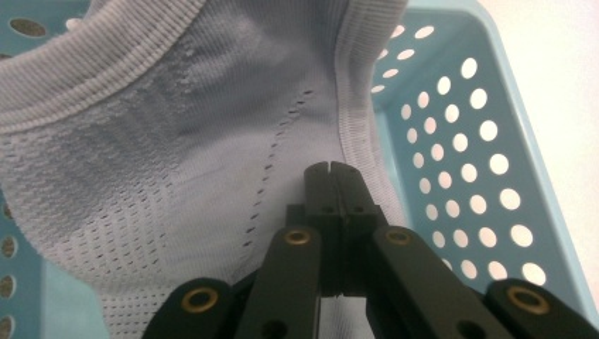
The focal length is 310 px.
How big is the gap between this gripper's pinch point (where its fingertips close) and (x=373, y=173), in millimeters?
39

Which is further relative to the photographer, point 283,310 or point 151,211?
point 151,211

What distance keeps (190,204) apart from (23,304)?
3.27 inches

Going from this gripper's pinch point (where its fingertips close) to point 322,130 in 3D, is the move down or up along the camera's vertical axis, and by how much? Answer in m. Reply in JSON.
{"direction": "up", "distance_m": 0.024}

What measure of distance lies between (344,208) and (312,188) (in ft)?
0.047

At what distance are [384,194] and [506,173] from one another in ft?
0.166

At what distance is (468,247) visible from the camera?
0.484ft

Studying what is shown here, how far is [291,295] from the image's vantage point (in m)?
0.055

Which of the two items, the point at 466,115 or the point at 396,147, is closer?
the point at 466,115

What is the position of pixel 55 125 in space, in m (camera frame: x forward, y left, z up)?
(0.081, 0.065, 0.012)

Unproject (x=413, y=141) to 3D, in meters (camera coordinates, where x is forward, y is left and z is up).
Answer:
(0.177, -0.066, 0.016)

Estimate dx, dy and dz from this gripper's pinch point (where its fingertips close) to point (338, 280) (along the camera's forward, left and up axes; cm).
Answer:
(-3.4, 0.0, -2.1)

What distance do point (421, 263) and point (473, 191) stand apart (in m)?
0.097

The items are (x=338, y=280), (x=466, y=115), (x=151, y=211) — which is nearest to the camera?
(x=338, y=280)

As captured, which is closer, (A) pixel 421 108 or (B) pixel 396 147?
(A) pixel 421 108

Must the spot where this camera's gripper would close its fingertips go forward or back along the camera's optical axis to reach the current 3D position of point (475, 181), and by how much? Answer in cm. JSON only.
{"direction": "forward", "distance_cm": 2.7}

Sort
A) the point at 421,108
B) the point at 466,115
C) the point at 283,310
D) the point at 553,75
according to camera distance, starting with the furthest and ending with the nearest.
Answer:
1. the point at 553,75
2. the point at 421,108
3. the point at 466,115
4. the point at 283,310

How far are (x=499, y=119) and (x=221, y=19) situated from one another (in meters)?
0.114

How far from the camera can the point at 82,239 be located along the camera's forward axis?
0.099m

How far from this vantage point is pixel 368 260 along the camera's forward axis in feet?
0.244

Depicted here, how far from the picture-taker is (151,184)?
0.110m

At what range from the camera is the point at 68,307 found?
139 mm

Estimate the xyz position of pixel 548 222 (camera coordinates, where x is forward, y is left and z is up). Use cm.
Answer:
(11.2, -9.2, -1.9)

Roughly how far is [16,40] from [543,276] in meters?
0.204

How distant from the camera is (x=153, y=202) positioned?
11.1cm

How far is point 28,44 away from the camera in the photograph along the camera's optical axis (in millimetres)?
102

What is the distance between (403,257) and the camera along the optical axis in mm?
64
